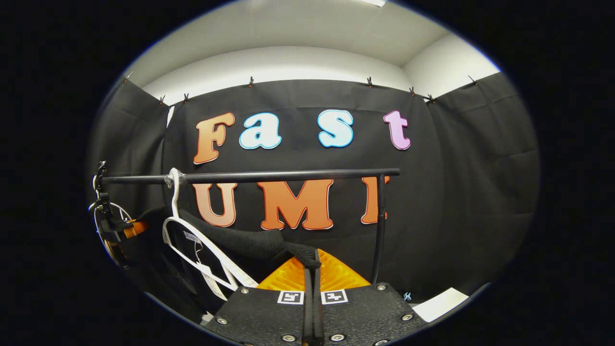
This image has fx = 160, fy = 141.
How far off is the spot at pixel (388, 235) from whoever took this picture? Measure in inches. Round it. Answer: 30 in
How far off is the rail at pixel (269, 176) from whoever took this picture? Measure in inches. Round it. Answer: 10 in
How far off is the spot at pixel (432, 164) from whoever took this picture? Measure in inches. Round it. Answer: 33 in
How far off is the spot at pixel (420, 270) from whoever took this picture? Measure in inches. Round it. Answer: 31 in
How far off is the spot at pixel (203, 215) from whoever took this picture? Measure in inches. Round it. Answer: 29 in
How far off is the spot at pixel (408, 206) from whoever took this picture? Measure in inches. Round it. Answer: 31 in
